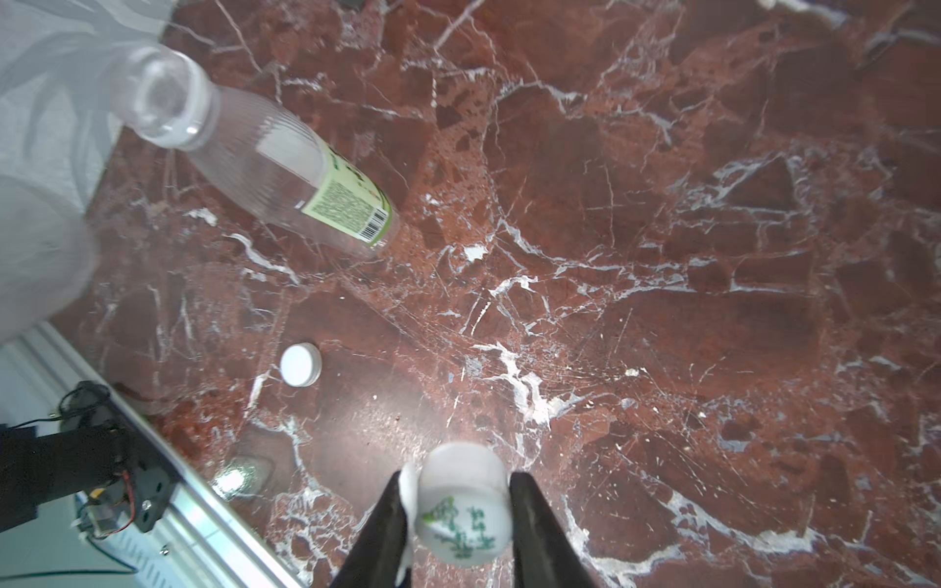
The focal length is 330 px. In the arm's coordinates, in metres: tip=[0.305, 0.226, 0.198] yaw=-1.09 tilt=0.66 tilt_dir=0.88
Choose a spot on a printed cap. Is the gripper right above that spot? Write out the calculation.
Printed cap: pixel (460, 515)
Spot straight below the gripper: (461, 484)
Offset right in the image: about 0.004 m
Offset up in the image: about -0.001 m
Image right, in the arm's axes = (cos(yaw), sin(yaw)) = (cos(-1.09), sin(-1.09)) = (0.462, -0.887)
Image up, in the arm's axes = (-sin(yaw), cos(yaw)) = (0.887, 0.462)
Move = offset right * image right + offset up * image up = 0.004 * (0.462, -0.887) + (-0.001) * (0.887, 0.462) = (0.001, -0.004) m
New position = tip + move = (0.305, 0.226) + (0.001, -0.004) = (0.306, 0.222) m
Distance to move = sqrt(0.001^2 + (-0.004)^2) = 0.004 m
Lined up (within 0.02 m)? 0.004 < 0.02, so yes
